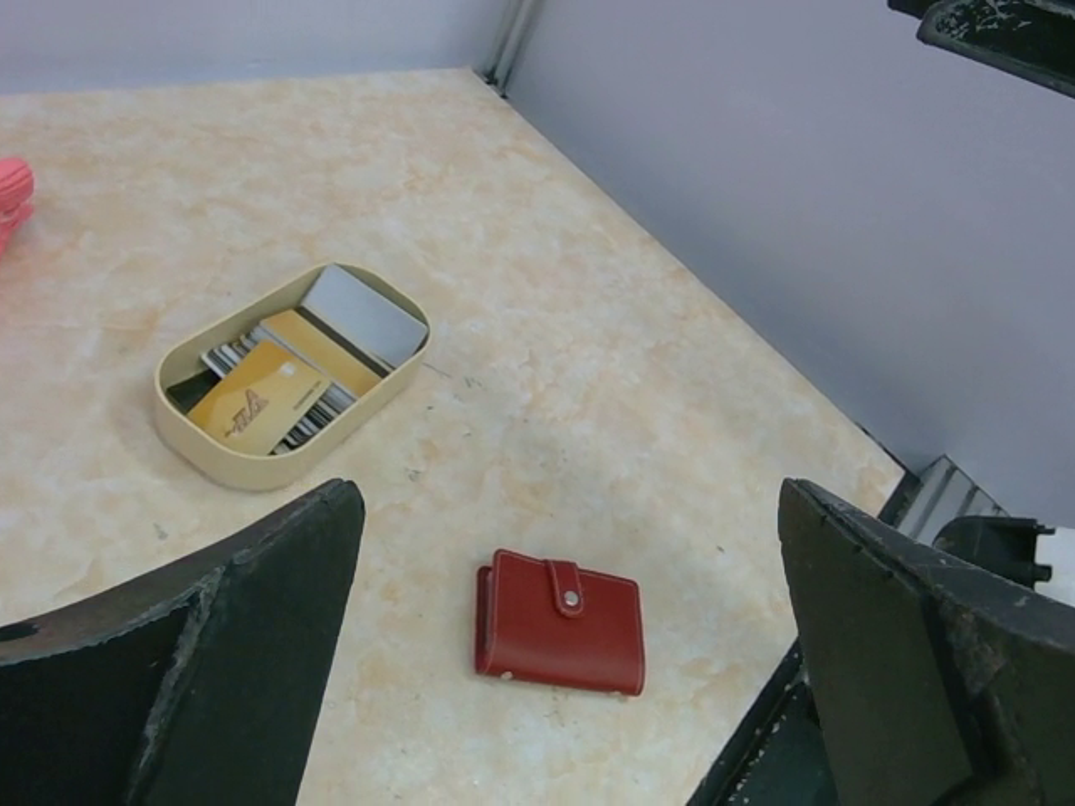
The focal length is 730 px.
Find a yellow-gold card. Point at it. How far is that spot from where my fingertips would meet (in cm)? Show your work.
Where the fingertips would meet: at (567, 497), depth ≈ 14.9 cm
Yellow-gold card: at (271, 387), depth ≈ 45.2 cm
Ahead = object depth - fingertip depth = 45.2 - 14.9 = 30.3 cm
Right of the fingertips ≈ -18.5 cm
Down from the fingertips ≈ -2.9 cm
Straight-line distance = sqrt(ahead^2 + right^2 + down^2) = sqrt(30.3^2 + (-18.5)^2 + (-2.9)^2) = 35.6 cm
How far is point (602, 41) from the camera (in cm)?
86.1
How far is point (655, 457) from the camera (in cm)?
60.5
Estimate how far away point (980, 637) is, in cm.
7.6
